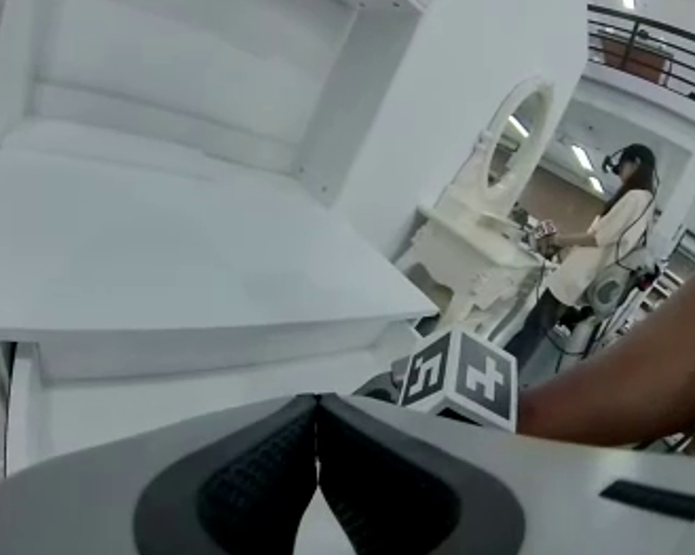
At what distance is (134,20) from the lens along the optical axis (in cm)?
44.5

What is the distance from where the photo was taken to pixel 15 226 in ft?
0.77

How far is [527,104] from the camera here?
4.954 ft

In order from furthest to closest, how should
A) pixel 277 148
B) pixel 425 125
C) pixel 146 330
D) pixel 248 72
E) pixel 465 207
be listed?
pixel 465 207, pixel 425 125, pixel 277 148, pixel 248 72, pixel 146 330

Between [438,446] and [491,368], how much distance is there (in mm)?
174

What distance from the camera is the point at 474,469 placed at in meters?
0.07

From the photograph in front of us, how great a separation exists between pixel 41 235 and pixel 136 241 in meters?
0.11

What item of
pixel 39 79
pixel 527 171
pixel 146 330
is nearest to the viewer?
pixel 146 330

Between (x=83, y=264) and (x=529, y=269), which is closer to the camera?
(x=83, y=264)

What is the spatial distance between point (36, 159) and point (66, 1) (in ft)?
1.21

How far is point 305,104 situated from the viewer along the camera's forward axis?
79.2cm

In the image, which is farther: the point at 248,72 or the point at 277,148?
the point at 277,148

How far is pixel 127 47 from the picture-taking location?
473 millimetres

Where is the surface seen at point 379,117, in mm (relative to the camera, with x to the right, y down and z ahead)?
(79, -370, 684)

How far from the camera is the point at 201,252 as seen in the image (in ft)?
1.24

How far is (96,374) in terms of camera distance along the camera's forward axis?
0.29 m

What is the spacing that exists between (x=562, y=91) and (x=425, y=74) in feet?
4.40

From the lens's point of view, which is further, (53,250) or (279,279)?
(279,279)

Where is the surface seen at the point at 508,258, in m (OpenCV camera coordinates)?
(0.687, -0.070, 1.309)

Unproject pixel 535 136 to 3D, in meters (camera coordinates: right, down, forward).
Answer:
(1.128, -0.802, 1.652)

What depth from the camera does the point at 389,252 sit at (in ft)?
4.96

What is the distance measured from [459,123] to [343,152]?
744 millimetres

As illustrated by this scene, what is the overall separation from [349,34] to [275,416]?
3.071 ft
